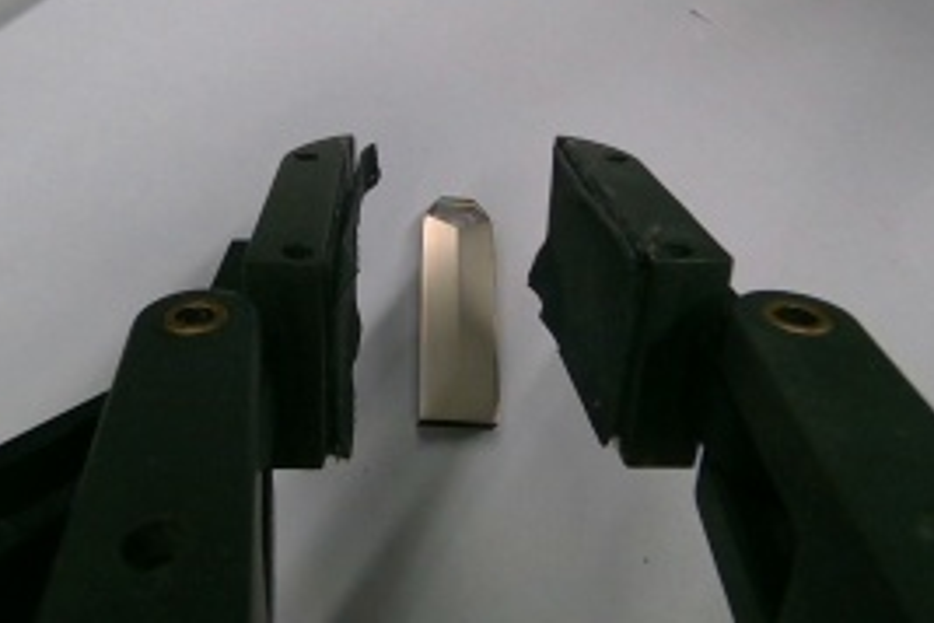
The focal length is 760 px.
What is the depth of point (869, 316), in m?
0.135
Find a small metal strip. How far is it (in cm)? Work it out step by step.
Position in the image: (453, 390)
Opposite edges: (460, 201), (460, 425)
Span in the image = 425 - 201 = 224 px
True span ~ 3.7 cm
Depth = focal length * true span / span in the image = 760 * 3.7 / 224 = 12.6 cm
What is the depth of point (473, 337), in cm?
12.0
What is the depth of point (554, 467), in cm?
11.5
